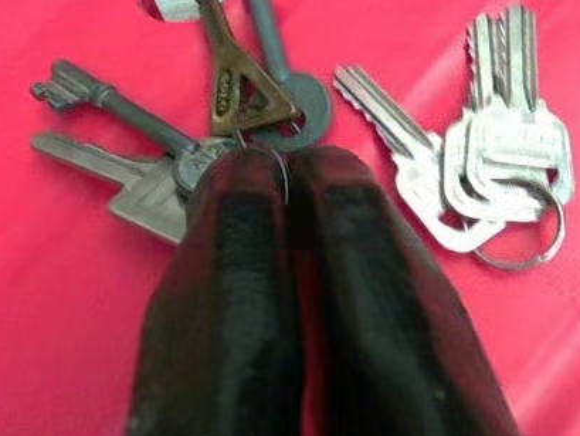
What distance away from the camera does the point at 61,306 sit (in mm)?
110

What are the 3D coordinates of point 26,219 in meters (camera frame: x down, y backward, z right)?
(0.000, -0.116, -0.055)

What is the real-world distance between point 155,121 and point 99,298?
0.037 meters

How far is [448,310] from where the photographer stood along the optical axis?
0.063 meters

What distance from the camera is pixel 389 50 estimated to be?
121mm

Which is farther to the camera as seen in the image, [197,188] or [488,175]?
[488,175]

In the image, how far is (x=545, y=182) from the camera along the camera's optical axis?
0.106 m

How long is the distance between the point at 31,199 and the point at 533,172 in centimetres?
10.0

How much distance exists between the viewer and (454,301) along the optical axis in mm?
65

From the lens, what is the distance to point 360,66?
0.119 meters

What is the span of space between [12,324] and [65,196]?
0.027 meters

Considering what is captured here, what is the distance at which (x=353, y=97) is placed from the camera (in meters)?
0.117

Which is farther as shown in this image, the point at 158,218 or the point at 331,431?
the point at 158,218

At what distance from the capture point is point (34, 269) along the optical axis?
0.369 ft

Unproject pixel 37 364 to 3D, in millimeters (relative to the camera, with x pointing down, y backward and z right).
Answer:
(27, -106, -47)

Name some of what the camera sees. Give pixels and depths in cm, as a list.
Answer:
- silver keys (495, 161): 10.8 cm

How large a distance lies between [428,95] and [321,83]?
22mm
